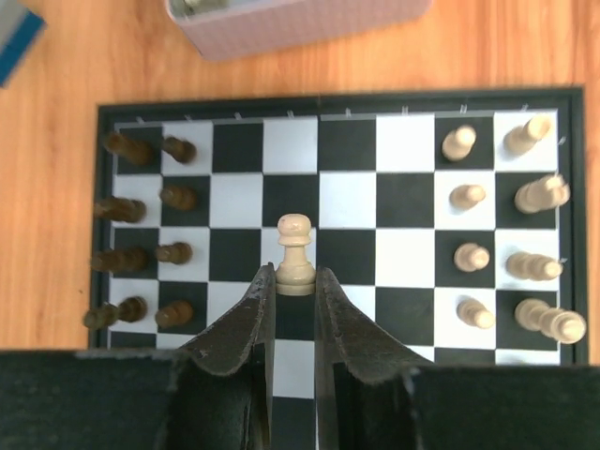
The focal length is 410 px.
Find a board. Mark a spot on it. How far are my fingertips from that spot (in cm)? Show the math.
Where the fingertips would meet: at (297, 276), depth ≈ 14.9 cm
Board: at (334, 158), depth ≈ 25.9 cm
Ahead = object depth − fingertip depth = 25.9 − 14.9 = 11.0 cm
Right of the fingertips ≈ 2.2 cm
Down from the fingertips ≈ -6.2 cm
Distance = √(ahead² + right² + down²) = √(11.0² + 2.2² + (-6.2)²) = 12.8 cm
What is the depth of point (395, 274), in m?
0.25
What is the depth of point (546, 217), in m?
0.24
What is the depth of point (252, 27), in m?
0.26
